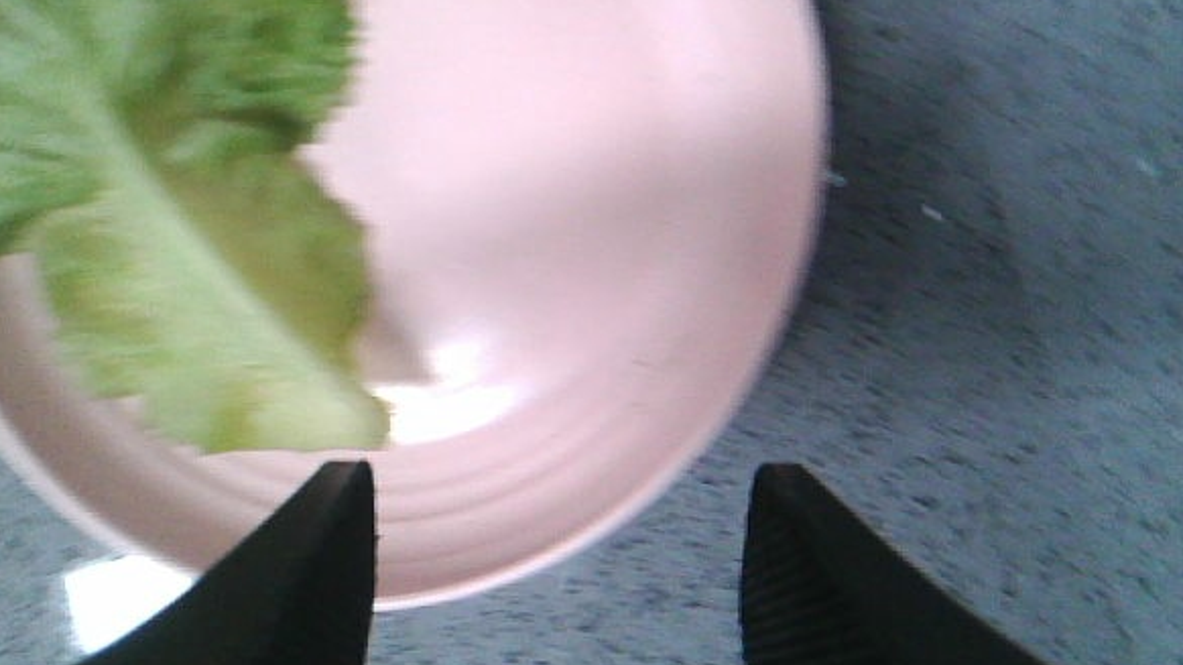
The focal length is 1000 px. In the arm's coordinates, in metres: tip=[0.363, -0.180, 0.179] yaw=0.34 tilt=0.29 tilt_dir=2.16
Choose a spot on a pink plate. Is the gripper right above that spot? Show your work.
Pink plate: pixel (578, 143)
Where the gripper would land: (593, 379)
Error right in the image ≈ -0.004 m
Error up in the image ≈ 0.054 m
Image right, in the arm's axes = (cos(yaw), sin(yaw)) = (cos(0.34), sin(0.34)) = (0.943, 0.333)
Image up, in the arm's axes = (-sin(yaw), cos(yaw)) = (-0.333, 0.943)
Move = error right × image right + error up × image up = -0.004 × (0.943, 0.333) + 0.054 × (-0.333, 0.943) = (-0.022, 0.050) m
Target = tip + move = (0.363, -0.180) + (-0.022, 0.050) = (0.341, -0.130) m
Distance to move = √((-0.022)² + 0.050²) = 0.055 m
Lined up (within 0.02 m)? 0.055 ≥ 0.02, so no
